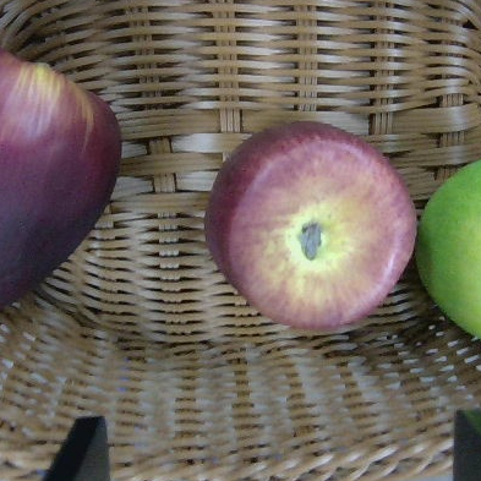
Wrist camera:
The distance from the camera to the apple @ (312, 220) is 7 inches.
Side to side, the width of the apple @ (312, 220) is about 3 inches.
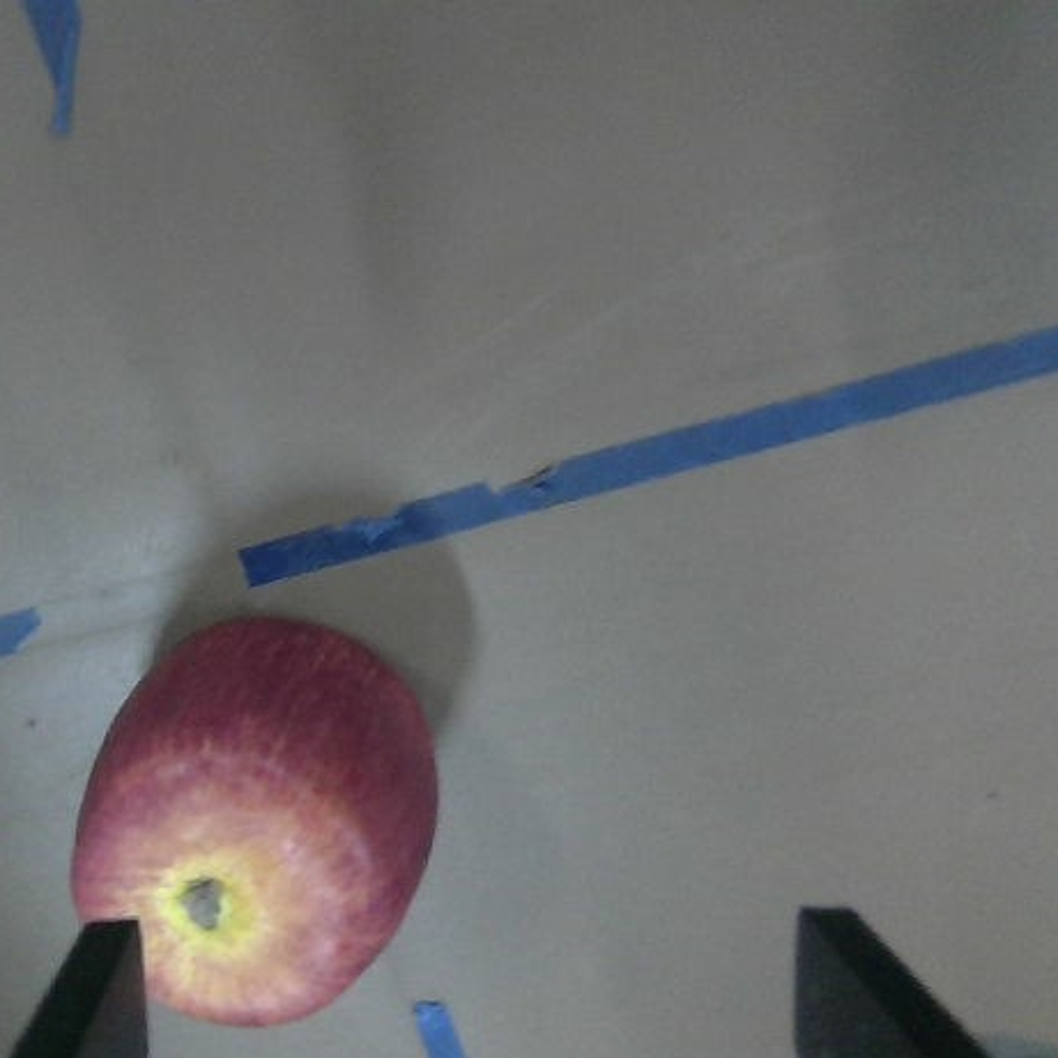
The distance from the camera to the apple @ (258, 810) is 8 inches.
